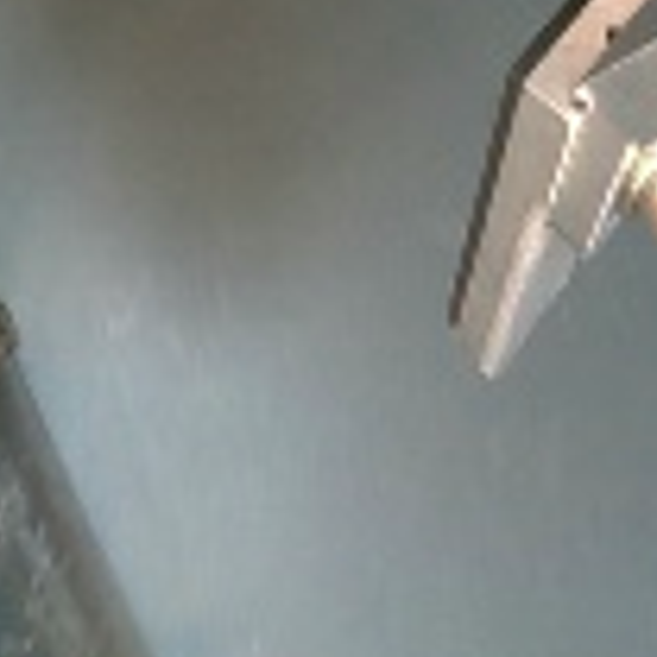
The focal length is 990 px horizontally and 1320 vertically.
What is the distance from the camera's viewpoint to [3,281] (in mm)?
232

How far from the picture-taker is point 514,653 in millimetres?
283

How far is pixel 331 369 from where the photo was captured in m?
0.26

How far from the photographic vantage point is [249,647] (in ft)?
0.84

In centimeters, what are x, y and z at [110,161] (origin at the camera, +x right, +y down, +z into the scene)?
(-5.4, -3.1, 24.1)

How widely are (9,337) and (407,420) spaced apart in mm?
133

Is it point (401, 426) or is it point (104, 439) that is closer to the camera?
point (104, 439)

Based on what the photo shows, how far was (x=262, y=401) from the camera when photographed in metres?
0.26

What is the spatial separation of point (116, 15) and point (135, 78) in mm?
13

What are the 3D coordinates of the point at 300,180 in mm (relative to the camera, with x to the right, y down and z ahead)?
(-8, -29, 259)

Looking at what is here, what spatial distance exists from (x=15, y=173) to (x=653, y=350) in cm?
18.5

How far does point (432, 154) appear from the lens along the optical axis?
27.3 cm

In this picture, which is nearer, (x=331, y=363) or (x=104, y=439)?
(x=104, y=439)

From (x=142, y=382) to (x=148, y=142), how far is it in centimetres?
4.5

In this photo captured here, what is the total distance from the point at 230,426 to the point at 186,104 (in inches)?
2.47

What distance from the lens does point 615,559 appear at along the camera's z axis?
0.29 m

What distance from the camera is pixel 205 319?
250 mm

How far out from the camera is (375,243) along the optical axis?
0.27 m

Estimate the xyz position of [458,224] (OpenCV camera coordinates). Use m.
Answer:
(0.035, -0.022, 0.276)

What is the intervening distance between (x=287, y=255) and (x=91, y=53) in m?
0.06
